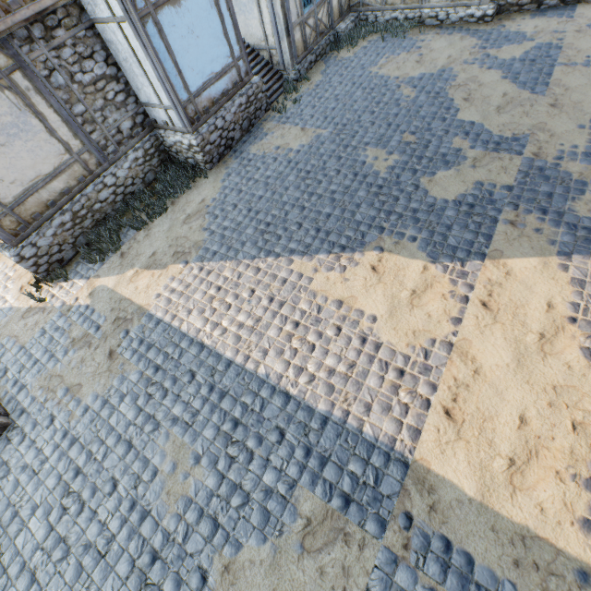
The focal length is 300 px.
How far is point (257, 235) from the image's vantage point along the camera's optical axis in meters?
7.05

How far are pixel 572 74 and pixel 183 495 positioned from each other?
42.9ft

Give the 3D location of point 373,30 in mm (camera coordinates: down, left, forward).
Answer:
(-10479, -3080, 11664)

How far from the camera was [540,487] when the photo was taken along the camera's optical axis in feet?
12.2

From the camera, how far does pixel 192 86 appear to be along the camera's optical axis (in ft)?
25.3

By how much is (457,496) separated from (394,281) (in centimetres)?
342

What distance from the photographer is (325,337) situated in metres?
5.35

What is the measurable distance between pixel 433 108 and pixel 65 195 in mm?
10087

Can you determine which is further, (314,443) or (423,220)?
(423,220)

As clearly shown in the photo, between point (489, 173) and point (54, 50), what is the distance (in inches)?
390

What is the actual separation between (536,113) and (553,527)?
870 cm

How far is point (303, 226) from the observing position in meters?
6.89

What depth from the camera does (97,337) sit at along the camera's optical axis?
6398 mm

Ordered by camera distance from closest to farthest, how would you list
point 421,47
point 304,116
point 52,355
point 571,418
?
point 571,418, point 52,355, point 304,116, point 421,47

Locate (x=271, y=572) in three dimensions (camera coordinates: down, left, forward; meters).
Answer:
(3.57, 0.30, 3.82)

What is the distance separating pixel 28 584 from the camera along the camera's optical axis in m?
4.28

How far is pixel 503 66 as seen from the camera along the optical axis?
8625mm

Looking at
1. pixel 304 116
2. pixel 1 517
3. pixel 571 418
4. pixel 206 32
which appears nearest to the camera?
pixel 571 418

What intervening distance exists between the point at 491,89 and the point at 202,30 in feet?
25.8

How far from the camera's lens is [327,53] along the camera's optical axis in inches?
449

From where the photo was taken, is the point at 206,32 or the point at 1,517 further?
the point at 206,32

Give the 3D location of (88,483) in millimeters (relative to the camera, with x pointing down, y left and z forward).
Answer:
(3085, 3404, 4852)

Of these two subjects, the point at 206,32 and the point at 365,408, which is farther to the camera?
the point at 206,32
